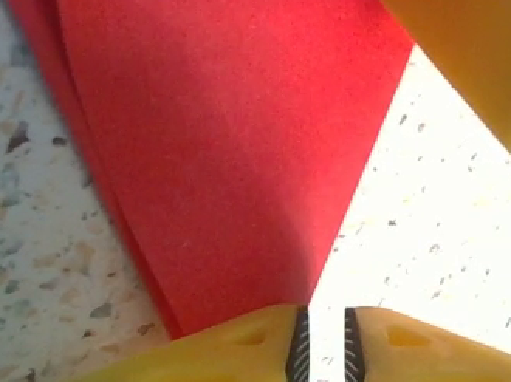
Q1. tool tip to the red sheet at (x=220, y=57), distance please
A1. 46 millimetres

